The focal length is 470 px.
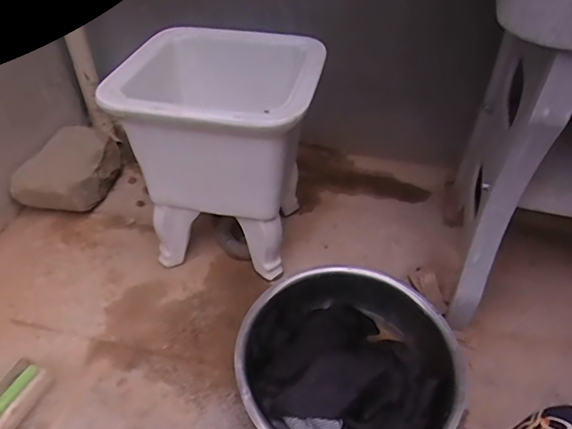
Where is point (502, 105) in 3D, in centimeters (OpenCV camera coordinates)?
(36.2, -18.3, 78.4)

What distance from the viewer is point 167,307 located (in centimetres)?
89.8

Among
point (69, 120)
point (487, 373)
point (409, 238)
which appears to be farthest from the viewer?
point (69, 120)

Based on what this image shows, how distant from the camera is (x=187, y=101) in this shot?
3.046 feet

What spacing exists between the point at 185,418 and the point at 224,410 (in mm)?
62

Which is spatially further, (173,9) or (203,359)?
(173,9)

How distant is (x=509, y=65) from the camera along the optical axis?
787 mm

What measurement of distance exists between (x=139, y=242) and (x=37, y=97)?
1.436 feet

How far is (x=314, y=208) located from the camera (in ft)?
3.575

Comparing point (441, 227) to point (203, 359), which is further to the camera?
point (441, 227)

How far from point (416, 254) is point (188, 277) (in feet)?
1.544

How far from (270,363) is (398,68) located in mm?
787

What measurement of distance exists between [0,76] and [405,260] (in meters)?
0.951

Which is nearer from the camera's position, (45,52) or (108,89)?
(108,89)

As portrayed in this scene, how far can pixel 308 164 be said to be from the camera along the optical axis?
1213mm

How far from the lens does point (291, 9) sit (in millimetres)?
1000

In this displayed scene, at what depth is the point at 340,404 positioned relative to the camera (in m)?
0.650

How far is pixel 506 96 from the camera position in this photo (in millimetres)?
768

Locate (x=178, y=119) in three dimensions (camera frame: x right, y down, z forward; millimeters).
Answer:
(-155, -137, 675)

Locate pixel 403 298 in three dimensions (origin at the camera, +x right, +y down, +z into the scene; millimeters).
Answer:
(202, 146, 806)

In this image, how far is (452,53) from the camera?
99.9 cm

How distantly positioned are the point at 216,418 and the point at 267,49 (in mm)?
644

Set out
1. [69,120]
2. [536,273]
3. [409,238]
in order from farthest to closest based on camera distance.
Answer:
[69,120] → [409,238] → [536,273]
